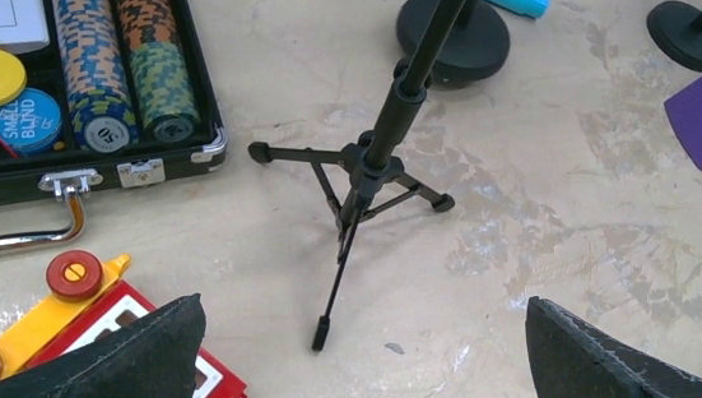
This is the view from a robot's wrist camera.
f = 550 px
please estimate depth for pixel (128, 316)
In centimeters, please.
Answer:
31.5 cm
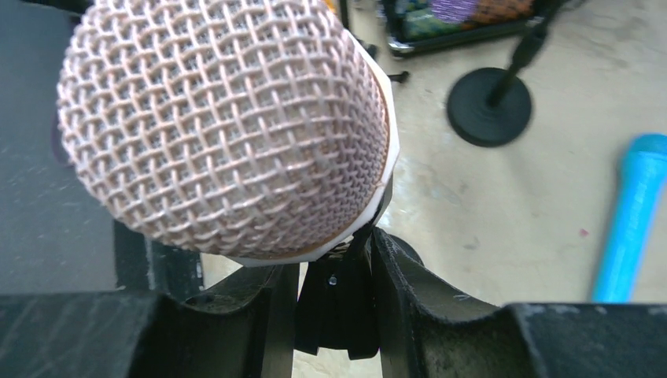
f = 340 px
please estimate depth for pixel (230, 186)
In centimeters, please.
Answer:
6.3 cm
